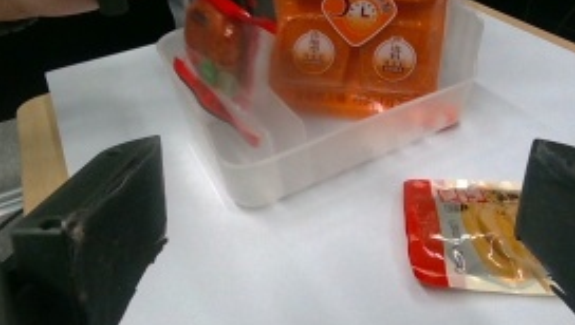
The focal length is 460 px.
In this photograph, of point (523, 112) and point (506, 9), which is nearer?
point (523, 112)

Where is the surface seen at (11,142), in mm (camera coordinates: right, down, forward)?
(-927, -69, 1550)

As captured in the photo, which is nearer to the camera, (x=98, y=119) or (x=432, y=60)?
(x=432, y=60)

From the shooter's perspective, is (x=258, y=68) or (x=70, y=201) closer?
(x=70, y=201)

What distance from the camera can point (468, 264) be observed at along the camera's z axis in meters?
0.275

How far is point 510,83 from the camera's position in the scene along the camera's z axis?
0.438 m

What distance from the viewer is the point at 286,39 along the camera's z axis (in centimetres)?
39.1

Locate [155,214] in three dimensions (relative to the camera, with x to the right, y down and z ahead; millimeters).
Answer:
(-23, 9, 83)

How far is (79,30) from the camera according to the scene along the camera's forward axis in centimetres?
122.0

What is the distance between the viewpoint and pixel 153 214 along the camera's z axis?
0.266ft

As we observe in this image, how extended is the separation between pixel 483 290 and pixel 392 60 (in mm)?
198

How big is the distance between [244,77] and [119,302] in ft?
0.803

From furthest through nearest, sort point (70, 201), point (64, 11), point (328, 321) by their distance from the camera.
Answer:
point (64, 11)
point (328, 321)
point (70, 201)

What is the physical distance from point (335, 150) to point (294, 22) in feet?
0.414

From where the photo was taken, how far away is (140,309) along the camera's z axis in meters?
0.286

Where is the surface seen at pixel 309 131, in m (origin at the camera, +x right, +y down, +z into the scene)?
(0.020, -0.027, 0.403)

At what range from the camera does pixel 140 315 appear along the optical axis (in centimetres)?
28.3

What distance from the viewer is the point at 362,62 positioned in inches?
15.23

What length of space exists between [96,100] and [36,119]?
0.243 feet

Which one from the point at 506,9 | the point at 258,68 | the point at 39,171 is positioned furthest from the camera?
the point at 506,9

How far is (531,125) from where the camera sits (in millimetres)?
386

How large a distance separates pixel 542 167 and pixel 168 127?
1.258ft

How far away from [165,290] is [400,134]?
20.6 cm
